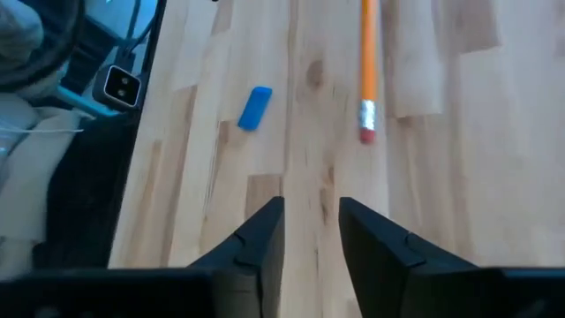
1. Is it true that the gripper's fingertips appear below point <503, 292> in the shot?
No.
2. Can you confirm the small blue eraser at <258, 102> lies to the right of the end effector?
no
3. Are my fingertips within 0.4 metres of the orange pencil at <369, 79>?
yes
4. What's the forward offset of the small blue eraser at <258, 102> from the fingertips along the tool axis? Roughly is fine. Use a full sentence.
Along where the gripper points, the separation between its tips and the small blue eraser at <258, 102> is 20 centimetres.
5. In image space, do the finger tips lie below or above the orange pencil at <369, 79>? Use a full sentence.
In the picture, the finger tips are below the orange pencil at <369, 79>.
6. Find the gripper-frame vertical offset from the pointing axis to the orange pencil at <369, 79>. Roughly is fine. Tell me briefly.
Move the gripper 3 centimetres up.
